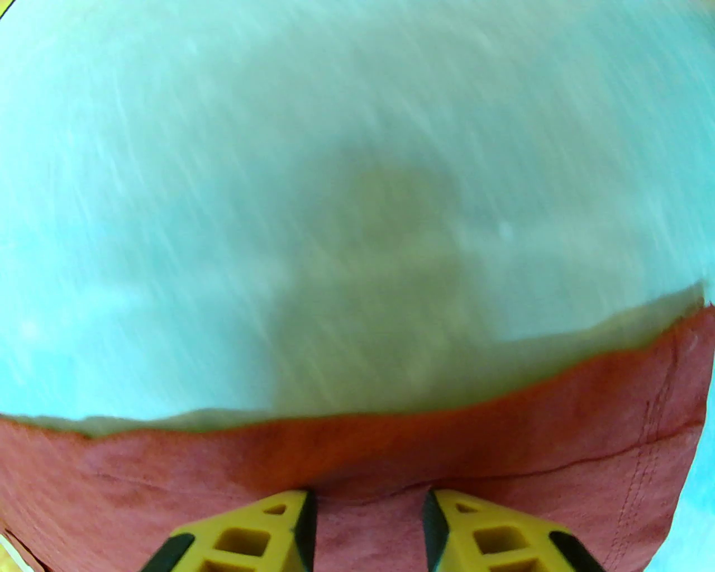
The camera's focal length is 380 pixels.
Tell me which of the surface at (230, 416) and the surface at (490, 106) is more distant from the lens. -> That's the surface at (230, 416).
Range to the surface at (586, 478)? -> Roughly 8.2 centimetres.
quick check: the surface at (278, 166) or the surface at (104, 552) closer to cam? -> The surface at (278, 166) is closest.
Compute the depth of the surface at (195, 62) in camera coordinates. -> Approximately 7.0 centimetres.
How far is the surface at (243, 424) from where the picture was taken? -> Approximately 9.1 centimetres.
